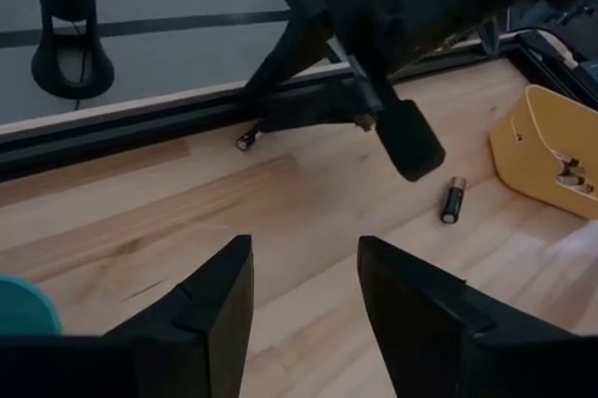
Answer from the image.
Tell me: is the teal bin @ column 9, row 309 closer to or farther from the camera than the copper-and-black battery? Answer in JSON.

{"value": "closer"}

in the photo, which way should the gripper shift sideways to get in line with the copper-and-black battery? Answer in JSON.

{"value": "right"}

In which horizontal direction in the image should the gripper be moved to increase its clearance from the teal bin @ column 9, row 309? Answer in JSON.

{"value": "right"}

Where is the teal bin @ column 9, row 309 vertically in the frame compared to the copper-and-black battery, up or down? Answer in JSON.

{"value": "down"}

